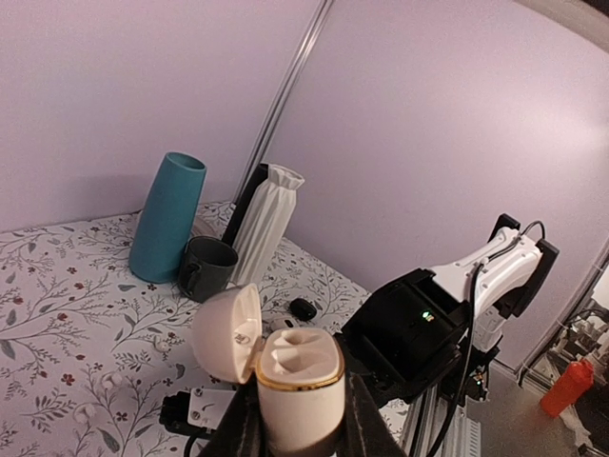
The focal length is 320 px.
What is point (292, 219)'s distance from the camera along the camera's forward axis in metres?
0.992

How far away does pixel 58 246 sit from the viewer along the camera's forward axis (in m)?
0.465

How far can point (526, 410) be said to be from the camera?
57.9 centimetres

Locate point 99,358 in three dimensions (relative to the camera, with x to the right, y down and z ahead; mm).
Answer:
(-256, 171, 334)

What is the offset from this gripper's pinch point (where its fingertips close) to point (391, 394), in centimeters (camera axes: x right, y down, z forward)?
(6.6, 7.4, 11.7)

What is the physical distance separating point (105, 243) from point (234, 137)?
478 mm

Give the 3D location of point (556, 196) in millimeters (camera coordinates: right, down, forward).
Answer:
(646, -69, 645)

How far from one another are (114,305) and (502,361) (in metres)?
0.952

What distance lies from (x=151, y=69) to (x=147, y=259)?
36.2cm

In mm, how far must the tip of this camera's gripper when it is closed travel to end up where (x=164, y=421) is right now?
199

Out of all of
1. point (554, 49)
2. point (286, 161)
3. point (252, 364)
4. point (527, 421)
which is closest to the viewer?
point (252, 364)

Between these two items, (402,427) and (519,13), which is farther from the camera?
(519,13)

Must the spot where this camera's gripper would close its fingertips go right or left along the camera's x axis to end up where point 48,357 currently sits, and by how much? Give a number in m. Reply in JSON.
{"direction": "left", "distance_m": 0.309}

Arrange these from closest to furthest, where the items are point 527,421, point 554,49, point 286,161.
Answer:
point 527,421 → point 554,49 → point 286,161

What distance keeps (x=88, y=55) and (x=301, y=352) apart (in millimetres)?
575

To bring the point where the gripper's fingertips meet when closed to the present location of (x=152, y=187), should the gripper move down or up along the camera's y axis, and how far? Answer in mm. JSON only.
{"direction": "up", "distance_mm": 109}

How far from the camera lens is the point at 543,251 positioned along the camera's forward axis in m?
0.313

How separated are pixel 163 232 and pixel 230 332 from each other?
451 mm

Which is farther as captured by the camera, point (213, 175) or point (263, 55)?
point (213, 175)

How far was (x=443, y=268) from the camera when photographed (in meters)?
0.271

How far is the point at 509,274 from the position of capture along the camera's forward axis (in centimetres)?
28.1

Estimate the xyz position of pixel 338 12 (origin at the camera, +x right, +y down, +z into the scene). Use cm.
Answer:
(11.3, -64.1, 84.0)

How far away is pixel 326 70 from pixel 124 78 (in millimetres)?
587

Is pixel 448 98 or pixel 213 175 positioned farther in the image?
pixel 213 175

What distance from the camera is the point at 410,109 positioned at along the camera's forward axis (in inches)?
31.23

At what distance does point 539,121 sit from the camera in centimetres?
64.2

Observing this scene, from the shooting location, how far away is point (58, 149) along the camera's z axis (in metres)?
0.450
